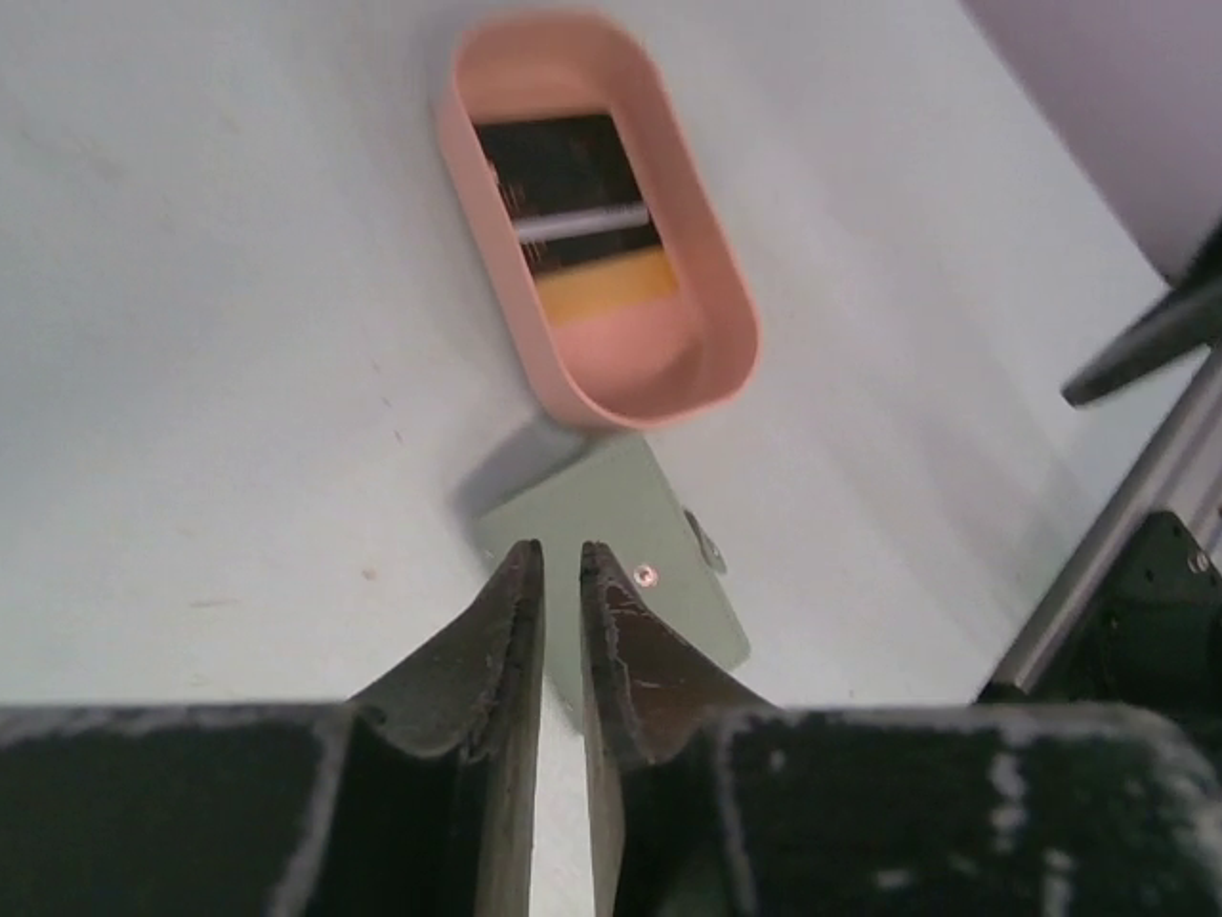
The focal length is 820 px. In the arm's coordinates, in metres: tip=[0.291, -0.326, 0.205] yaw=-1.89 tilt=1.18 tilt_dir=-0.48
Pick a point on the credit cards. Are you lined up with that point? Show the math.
Credit cards: at (568, 176)
Going straight down, the gripper lands at: (394, 628)
Error right in the image ≈ 0.069 m
Error up in the image ≈ 0.210 m
Image right, in the arm's axes = (cos(yaw), sin(yaw)) = (cos(-1.89), sin(-1.89)) = (-0.314, -0.949)
Image up, in the arm's axes = (-sin(yaw), cos(yaw)) = (0.949, -0.314)
Move = error right × image right + error up × image up = 0.069 × (-0.314, -0.949) + 0.210 × (0.949, -0.314) = (0.178, -0.131) m
Goal = tip + move = (0.291, -0.326) + (0.178, -0.131) = (0.469, -0.457) m
Length of the move = √(0.178² + (-0.131)²) = 0.221 m
Lined up (within 0.02 m)? 0.221 ≥ 0.02, so no
